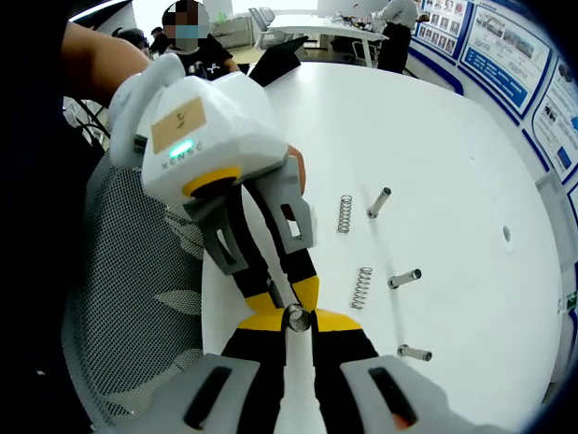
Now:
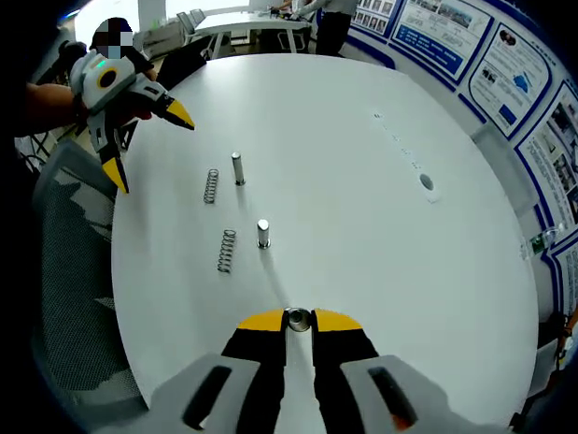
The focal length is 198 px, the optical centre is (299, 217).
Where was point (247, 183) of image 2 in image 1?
[379, 217]
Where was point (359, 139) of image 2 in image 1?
[462, 184]
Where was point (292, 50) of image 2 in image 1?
[368, 62]
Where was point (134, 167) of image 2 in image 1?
hidden
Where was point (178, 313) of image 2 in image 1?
[296, 346]
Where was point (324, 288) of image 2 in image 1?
[432, 327]
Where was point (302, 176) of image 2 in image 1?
[424, 217]
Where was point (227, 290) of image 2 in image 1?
hidden
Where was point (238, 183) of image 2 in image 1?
[371, 215]
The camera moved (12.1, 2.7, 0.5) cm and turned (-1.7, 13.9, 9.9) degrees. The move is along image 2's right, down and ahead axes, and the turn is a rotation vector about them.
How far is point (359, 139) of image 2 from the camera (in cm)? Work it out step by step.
In image 1: (462, 184)
Lens distortion: too large to triangulate
Depth ≈ 36.8 cm
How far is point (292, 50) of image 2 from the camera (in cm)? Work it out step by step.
In image 1: (368, 62)
Lens distortion: too large to triangulate
Depth ≈ 151.6 cm
